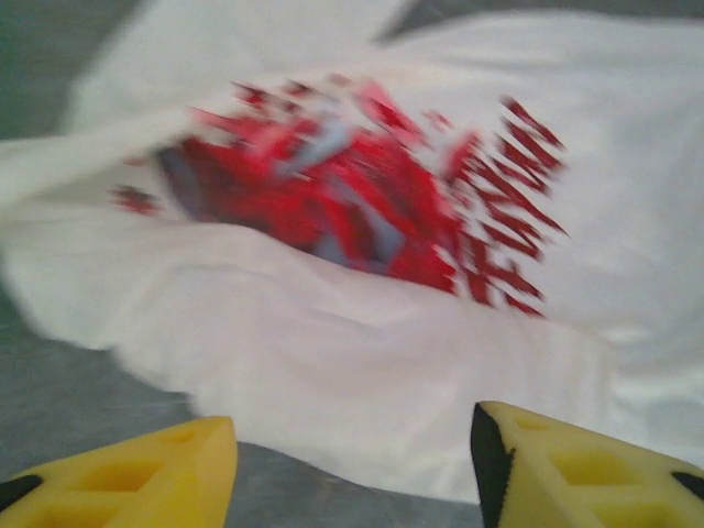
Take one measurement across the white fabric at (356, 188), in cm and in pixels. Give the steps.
Real span ≈ 31.8 cm
Edges: (345, 476), (363, 24)
Apparent span = √((363 - 345)² + (476 - 24)²) = 452 px
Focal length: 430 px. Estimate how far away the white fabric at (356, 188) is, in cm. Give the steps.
Depth = focal length × real span / apparent span = 430 × 31.8 / 452 = 30.3 cm
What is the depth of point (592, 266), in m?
0.304
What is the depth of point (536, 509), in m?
0.063
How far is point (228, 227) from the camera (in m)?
0.275
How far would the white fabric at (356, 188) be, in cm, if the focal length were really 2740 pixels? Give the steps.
Depth = focal length × real span / apparent span = 2740 × 31.8 / 452 = 192.8 cm
